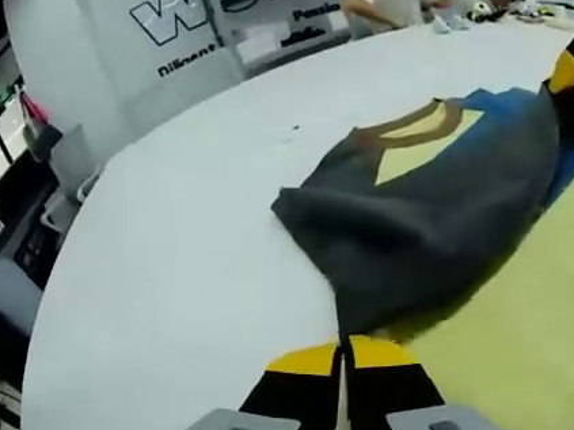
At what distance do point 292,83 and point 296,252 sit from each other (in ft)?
1.702

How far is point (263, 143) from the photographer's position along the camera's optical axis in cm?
37.8

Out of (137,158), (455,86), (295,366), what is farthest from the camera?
(137,158)

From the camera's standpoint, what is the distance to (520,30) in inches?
22.13

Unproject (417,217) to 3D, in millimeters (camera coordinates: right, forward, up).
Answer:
(75, 155, -2)

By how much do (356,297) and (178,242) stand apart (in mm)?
195

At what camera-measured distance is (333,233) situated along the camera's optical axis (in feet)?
0.595

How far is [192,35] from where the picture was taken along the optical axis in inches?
80.49

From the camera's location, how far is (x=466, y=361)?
101 mm

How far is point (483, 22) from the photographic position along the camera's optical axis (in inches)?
29.68

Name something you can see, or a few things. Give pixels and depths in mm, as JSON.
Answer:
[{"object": "white table", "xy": [178, 266], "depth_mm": 243}]

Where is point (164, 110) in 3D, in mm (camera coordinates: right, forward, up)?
(-440, 901, 357)

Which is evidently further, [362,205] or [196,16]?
[196,16]

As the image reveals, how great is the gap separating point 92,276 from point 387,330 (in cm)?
34.3

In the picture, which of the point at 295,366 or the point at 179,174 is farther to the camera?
the point at 179,174

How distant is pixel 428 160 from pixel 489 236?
0.338 ft

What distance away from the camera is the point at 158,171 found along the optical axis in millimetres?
473

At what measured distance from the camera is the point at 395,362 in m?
0.081
